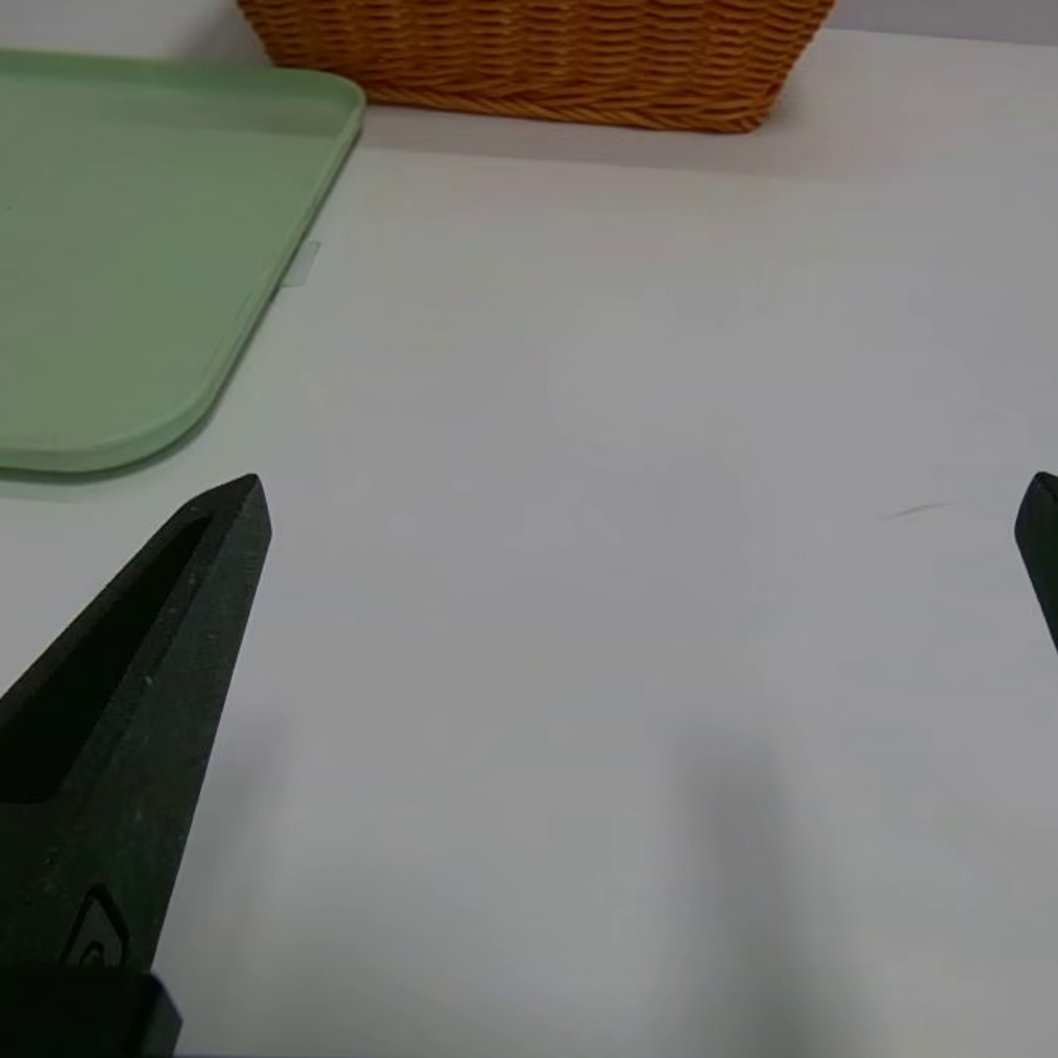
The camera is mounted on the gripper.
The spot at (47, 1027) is 5 inches above the table.
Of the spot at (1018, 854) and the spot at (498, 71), the spot at (498, 71) is higher.
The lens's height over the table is 7 inches.
